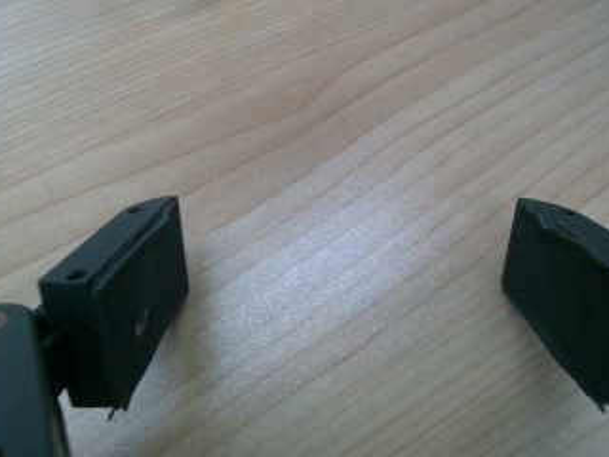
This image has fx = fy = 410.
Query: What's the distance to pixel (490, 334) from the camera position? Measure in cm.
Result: 9.9
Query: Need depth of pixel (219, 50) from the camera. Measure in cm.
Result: 13.9
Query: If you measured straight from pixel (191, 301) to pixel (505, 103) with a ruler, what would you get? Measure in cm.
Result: 11.1
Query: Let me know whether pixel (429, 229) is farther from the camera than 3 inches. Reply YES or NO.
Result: YES.
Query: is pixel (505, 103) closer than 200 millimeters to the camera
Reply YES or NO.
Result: YES.
